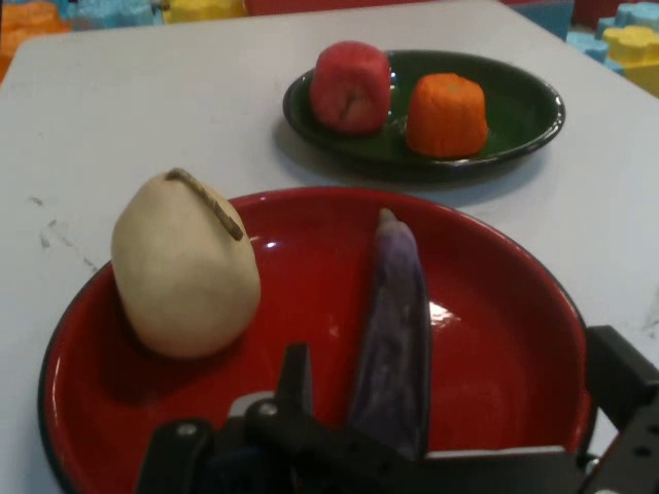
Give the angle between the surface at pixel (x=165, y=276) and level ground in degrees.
~62 deg
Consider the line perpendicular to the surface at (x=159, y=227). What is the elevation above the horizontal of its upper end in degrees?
~49 deg
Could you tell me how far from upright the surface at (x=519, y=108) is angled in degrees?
~57 deg
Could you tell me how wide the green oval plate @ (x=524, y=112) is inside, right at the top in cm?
~20.1 centimetres
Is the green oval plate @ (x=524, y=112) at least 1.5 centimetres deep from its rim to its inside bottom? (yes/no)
yes
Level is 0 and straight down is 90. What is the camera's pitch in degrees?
~37 deg
